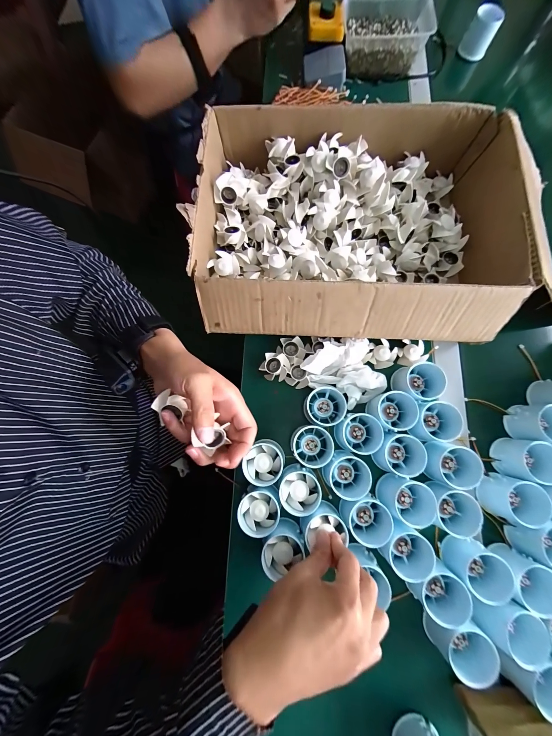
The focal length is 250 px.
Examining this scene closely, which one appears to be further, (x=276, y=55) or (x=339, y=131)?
(x=276, y=55)

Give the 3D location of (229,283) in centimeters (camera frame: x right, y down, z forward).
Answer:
(-5.5, -10.1, 30.1)

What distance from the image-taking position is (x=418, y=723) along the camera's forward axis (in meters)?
0.294

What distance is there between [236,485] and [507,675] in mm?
392

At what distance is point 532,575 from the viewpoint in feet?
1.038

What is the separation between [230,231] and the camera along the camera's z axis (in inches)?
14.70

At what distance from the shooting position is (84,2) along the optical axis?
420 mm

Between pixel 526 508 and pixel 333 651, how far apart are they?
0.997ft

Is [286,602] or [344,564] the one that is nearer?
[286,602]

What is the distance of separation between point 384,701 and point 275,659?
0.894ft

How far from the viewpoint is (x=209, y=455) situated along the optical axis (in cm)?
27.8

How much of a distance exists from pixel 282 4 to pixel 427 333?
2.011ft

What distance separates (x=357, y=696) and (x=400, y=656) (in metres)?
0.076

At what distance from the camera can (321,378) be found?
14.71 inches

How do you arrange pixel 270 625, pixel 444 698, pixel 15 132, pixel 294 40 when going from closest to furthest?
1. pixel 270 625
2. pixel 444 698
3. pixel 294 40
4. pixel 15 132

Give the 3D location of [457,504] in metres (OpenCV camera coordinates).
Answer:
(0.241, 0.181, 0.334)

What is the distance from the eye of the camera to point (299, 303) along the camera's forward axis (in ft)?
1.023

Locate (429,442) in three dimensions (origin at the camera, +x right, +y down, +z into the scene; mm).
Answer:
(216, 105, 356)

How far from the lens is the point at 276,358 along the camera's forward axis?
377 mm

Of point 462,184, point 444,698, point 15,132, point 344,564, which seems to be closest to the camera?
point 344,564

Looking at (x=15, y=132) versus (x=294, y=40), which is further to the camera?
(x=15, y=132)

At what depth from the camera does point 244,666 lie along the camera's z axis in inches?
7.56

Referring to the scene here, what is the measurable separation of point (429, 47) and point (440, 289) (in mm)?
691
